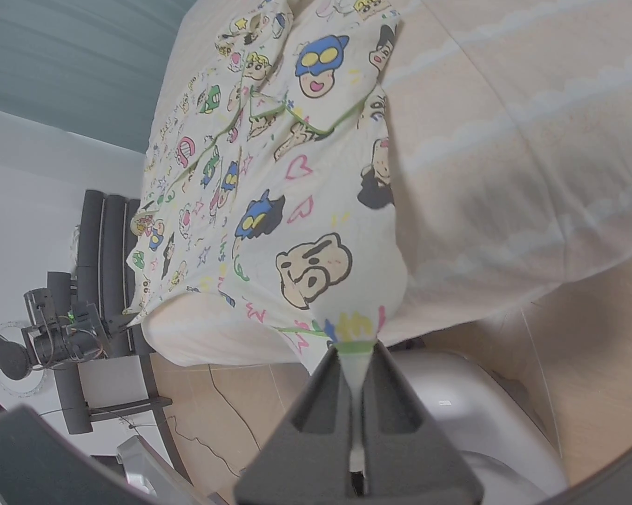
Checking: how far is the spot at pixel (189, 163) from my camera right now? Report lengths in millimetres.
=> 319 mm
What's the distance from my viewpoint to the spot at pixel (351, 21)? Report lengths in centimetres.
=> 16.7 cm
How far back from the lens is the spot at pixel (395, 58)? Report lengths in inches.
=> 5.8 in
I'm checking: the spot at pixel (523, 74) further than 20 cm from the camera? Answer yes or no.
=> no
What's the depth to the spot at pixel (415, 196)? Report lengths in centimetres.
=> 14.4 cm
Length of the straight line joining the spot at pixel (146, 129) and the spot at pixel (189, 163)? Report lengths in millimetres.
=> 2095 mm
